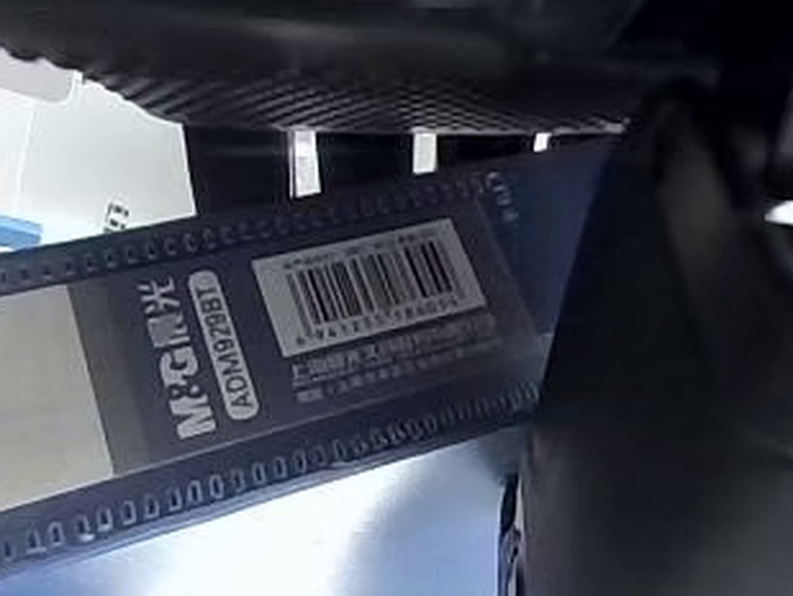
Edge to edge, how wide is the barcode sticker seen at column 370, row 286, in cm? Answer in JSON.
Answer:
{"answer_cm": 1.1}
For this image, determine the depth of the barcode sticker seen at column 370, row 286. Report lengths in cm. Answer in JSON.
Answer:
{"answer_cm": 8.9}
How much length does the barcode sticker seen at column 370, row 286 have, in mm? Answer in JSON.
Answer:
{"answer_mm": 24}
